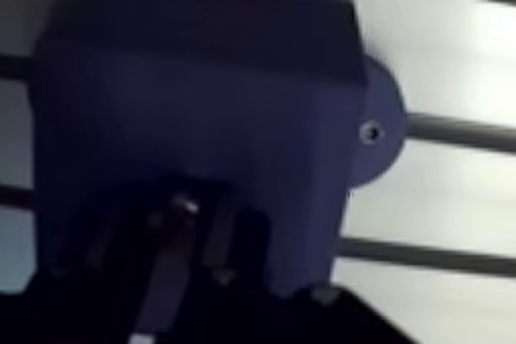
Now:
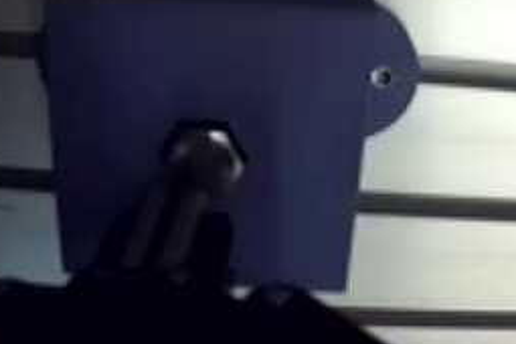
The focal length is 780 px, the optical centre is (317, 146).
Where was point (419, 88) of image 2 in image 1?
[407, 142]
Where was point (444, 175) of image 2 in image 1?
[419, 226]
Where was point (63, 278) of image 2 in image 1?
[38, 292]
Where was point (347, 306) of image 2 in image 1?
hidden
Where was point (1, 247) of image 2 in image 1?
out of view
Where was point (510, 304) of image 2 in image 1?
out of view
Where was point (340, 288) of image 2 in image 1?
out of view
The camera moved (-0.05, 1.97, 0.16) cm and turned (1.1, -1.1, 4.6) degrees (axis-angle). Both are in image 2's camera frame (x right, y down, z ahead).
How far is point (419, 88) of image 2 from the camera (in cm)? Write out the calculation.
Same point in image 1: (407, 142)
Lens distortion: small
Corrected for the turn = (407, 142) rotated by (-1.1, 1.1, -4.6) degrees = (422, 149)
Parallax in y = 149 - 88 = 61 px
Pixels from centre = 149 - 146 = 3 px
Depth = (focal length × move down - pixels from centre × move ahead) / parallax = (780 × 1.97 - 3 × 0.16) / 61 = (1536.6 - 0.48) / 61 = 1536.12 / 61 = 25.2 cm
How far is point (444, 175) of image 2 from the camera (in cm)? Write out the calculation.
Same point in image 1: (419, 226)
Lens distortion: small
Corrected for the turn = (419, 226) rotated by (-1.1, 1.1, -4.6) degrees = (441, 232)
Parallax in y = 232 - 175 = 57 px
Pixels from centre = 232 - 146 = 86 px
Depth = (focal length × move down - pixels from centre × move ahead) / parallax = (780 × 1.97 - 86 × 0.16) / 57 = (1536.6 - 13.76) / 57 = 1522.84 / 57 = 26.7 cm
